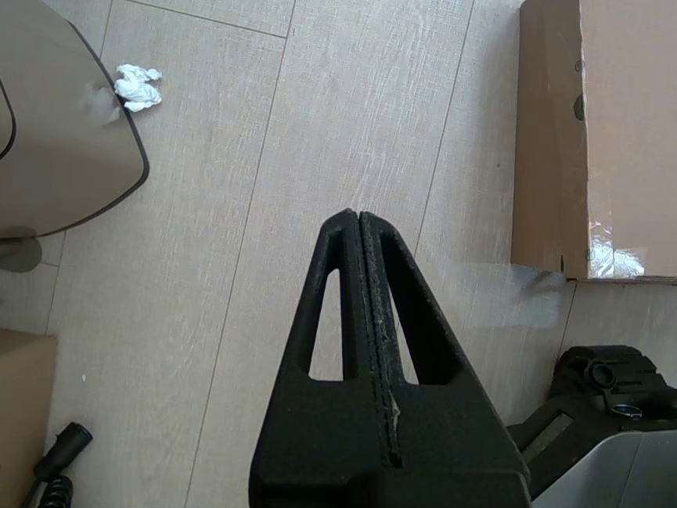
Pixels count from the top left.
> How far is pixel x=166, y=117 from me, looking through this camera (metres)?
0.642
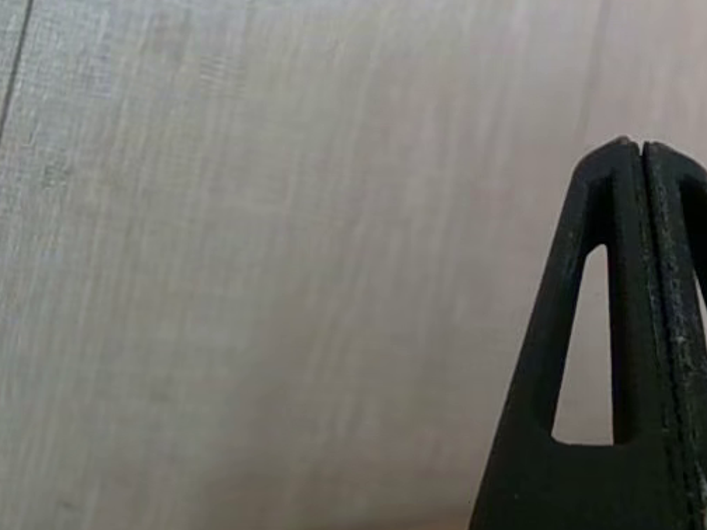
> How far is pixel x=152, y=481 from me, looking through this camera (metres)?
0.305
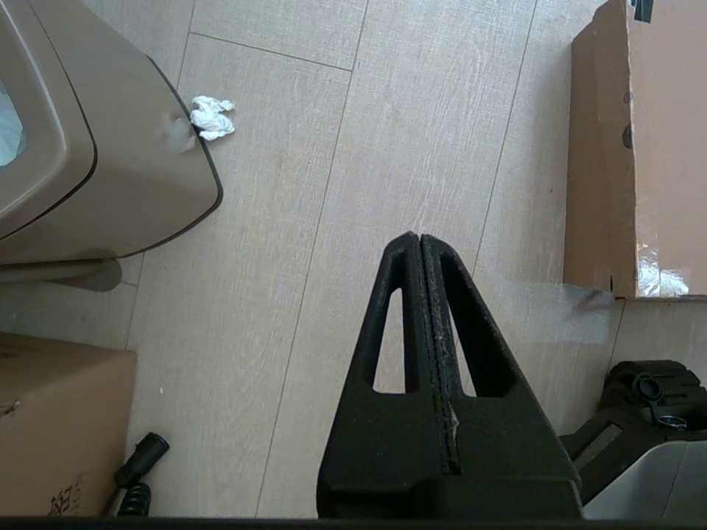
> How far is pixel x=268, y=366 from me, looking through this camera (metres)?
0.672
